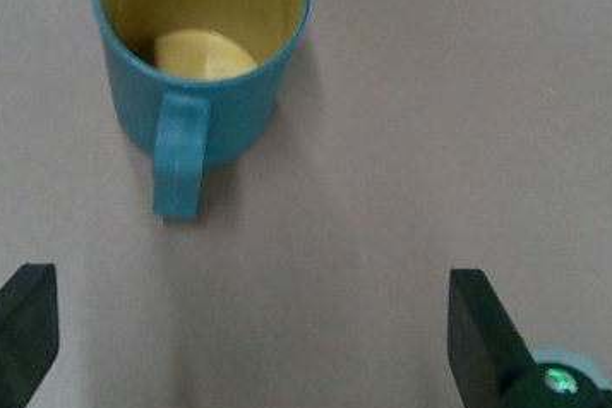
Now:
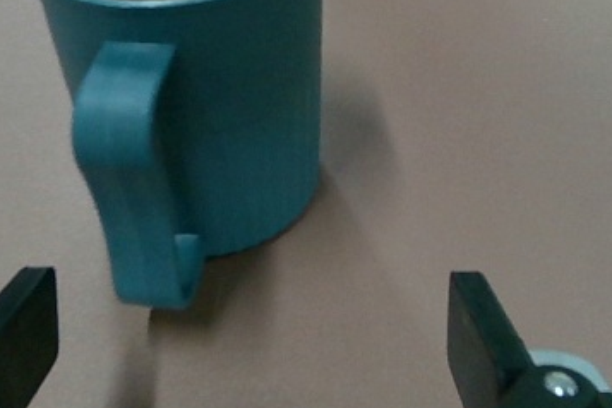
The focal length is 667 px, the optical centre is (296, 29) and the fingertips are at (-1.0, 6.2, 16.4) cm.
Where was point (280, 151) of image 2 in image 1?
[255, 109]
